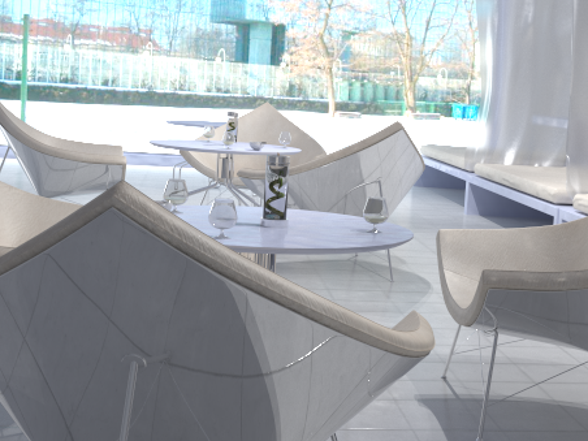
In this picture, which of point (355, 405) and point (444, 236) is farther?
point (444, 236)

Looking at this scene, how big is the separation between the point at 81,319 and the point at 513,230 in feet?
7.17

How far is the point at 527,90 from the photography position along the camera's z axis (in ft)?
27.9

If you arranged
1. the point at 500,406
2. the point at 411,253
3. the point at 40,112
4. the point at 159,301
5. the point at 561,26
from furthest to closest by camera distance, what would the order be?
the point at 40,112, the point at 561,26, the point at 411,253, the point at 500,406, the point at 159,301

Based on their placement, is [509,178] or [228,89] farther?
[228,89]

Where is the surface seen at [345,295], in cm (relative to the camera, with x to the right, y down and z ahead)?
(23, 33, 505)

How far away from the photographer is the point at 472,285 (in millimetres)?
3559

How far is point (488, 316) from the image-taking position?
304 cm

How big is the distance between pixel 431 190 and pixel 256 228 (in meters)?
7.51

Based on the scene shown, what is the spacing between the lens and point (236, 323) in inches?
70.9

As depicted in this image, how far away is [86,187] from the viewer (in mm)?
6167

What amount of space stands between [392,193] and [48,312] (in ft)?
12.9

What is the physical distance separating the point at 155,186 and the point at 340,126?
4139 millimetres

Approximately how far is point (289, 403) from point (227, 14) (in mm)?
11189

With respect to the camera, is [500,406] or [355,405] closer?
[355,405]

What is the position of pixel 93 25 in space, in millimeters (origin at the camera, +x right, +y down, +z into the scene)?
(-2159, -2115, 12684)

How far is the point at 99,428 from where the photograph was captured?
6.49 ft

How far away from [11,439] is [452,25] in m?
10.7

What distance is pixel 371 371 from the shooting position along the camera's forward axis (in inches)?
76.4

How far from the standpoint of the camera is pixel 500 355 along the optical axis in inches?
160

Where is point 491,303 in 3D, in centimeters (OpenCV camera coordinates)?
(51, 22, 298)

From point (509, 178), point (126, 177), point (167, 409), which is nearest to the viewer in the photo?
point (167, 409)

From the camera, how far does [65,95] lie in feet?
41.9
